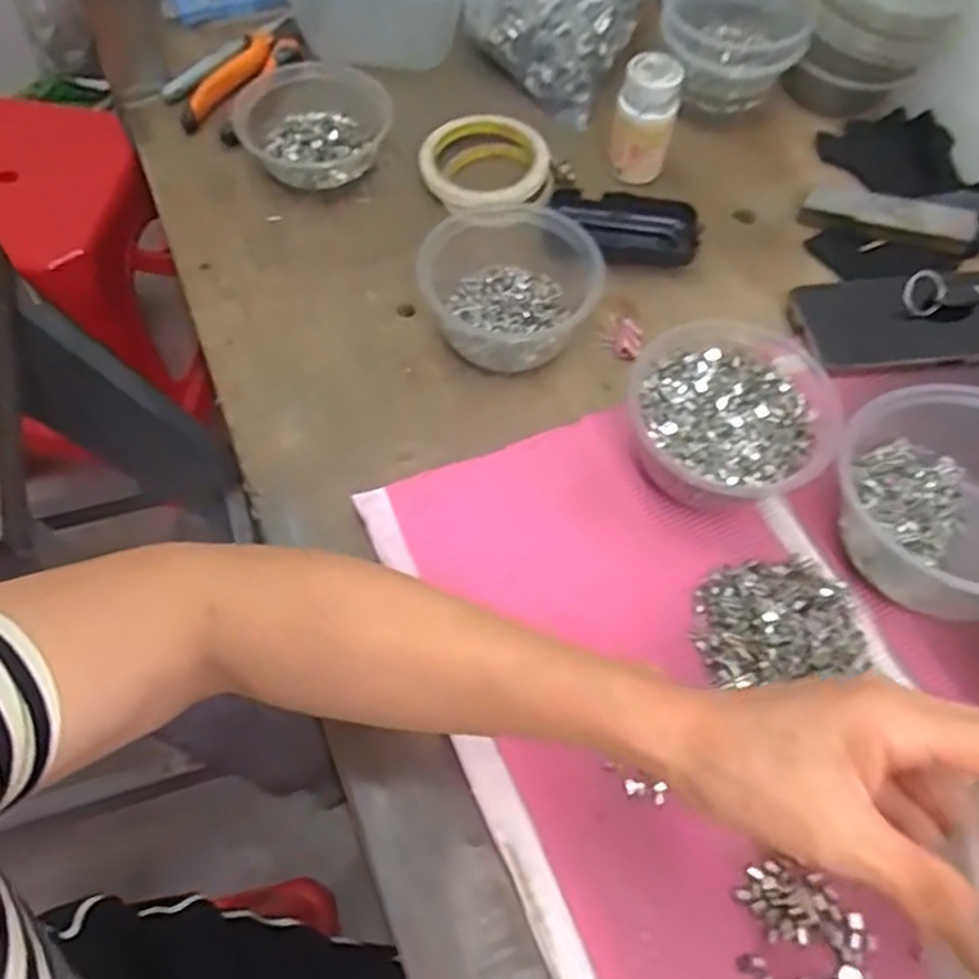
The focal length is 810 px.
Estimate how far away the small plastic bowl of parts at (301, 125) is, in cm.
61.9
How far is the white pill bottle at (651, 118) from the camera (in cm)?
60.6
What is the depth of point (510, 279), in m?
0.514
